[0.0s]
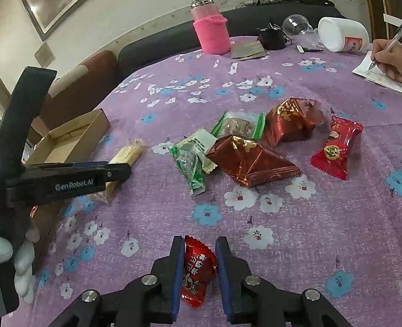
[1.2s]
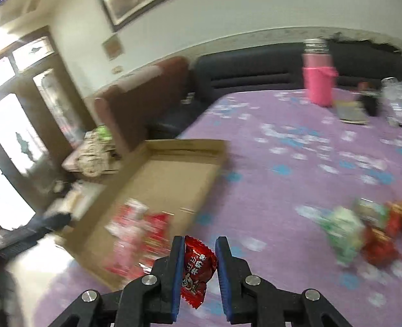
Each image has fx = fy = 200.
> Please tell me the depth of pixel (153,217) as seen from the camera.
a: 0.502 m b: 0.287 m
b: 0.287 m
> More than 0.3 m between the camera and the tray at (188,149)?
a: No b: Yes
b: Yes
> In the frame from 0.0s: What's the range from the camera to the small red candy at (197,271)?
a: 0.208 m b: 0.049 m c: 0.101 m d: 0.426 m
c: 0.101 m
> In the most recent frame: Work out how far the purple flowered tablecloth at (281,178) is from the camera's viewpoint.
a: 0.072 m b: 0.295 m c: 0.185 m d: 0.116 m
b: 0.295 m
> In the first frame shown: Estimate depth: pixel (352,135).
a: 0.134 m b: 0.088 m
a: 0.134 m
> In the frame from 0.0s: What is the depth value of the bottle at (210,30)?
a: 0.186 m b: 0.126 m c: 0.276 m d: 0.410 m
d: 0.410 m
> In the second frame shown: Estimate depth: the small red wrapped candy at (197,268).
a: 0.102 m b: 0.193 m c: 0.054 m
a: 0.102 m
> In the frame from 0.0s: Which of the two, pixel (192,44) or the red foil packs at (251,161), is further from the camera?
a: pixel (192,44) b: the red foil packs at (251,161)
a: pixel (192,44)
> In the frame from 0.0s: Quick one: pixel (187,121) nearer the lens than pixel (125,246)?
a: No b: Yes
a: No
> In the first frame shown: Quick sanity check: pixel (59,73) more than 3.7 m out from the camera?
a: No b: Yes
a: No
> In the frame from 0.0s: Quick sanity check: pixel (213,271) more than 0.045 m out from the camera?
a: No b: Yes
b: Yes
